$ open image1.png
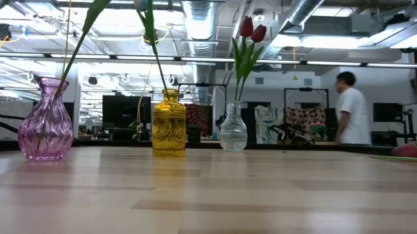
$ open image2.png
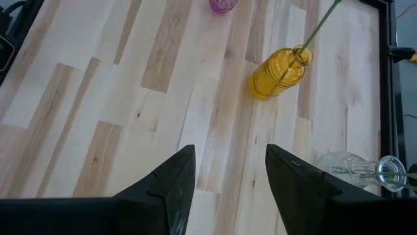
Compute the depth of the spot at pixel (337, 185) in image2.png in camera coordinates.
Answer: Around 64 millimeters
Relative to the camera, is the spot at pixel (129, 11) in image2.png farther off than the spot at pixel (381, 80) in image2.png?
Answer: No
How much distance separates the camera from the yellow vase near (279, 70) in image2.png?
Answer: Around 329 millimeters
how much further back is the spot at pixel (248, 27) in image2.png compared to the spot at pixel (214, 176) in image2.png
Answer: Around 87 millimeters
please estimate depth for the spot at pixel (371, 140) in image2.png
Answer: Around 471 millimeters
